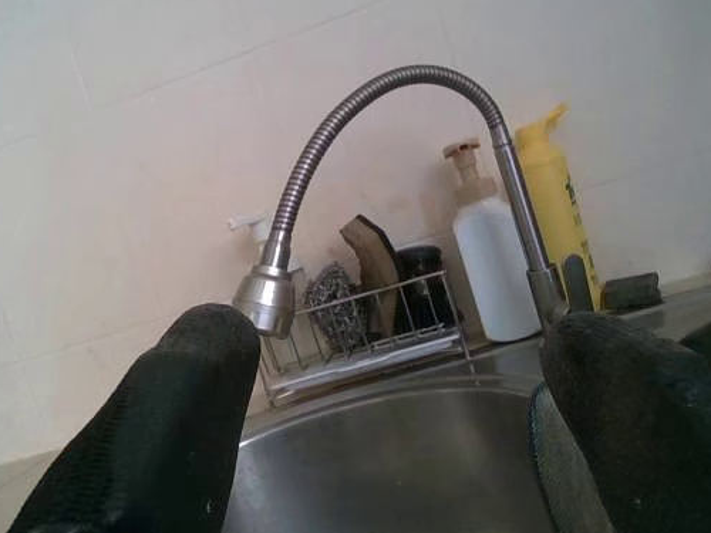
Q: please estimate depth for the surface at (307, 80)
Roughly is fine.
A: 59 cm.
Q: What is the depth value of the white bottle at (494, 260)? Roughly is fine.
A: 52 cm.
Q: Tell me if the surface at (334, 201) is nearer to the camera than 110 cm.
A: Yes.
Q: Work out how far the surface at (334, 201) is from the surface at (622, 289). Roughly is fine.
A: 29 cm.
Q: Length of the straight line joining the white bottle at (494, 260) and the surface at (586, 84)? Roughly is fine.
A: 20 cm.
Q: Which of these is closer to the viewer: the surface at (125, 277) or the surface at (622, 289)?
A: The surface at (622, 289).
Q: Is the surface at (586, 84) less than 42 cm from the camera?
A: No.
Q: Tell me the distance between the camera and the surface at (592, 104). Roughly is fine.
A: 55 cm.
